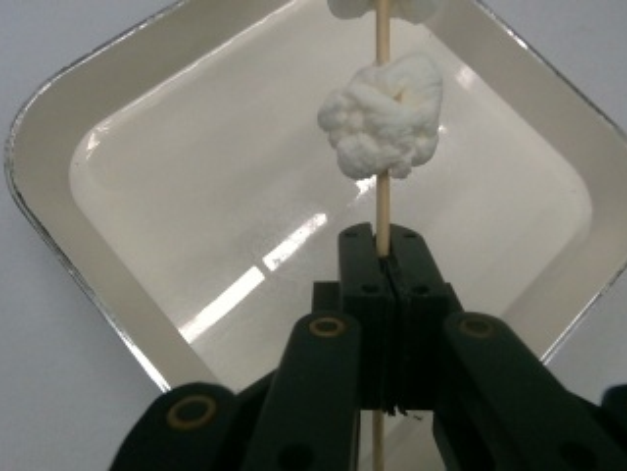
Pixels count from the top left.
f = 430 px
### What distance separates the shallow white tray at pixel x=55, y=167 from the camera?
12.7 centimeters.

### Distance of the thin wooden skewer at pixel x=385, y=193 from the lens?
9.5 centimeters.

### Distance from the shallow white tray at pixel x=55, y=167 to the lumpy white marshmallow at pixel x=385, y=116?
9.9 centimeters.

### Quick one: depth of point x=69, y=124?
12.8 centimeters.

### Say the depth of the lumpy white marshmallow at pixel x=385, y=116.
8.4 centimeters.

